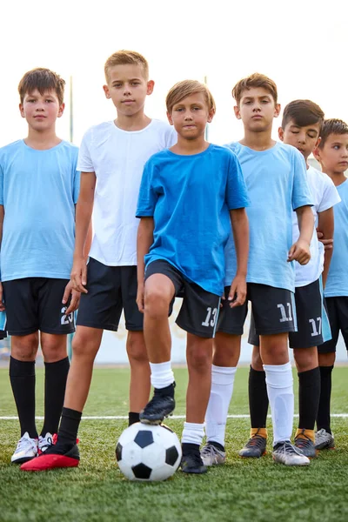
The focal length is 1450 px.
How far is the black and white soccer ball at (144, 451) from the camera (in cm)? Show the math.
Edge pixels: (115, 451), (181, 451)
Actual size: about 23.8 cm
Apparent size = 181 - 115 = 66 px
Distance from the camera = focal length * actual size / apparent size = 1450 * 23.8 / 66 = 522.9 cm
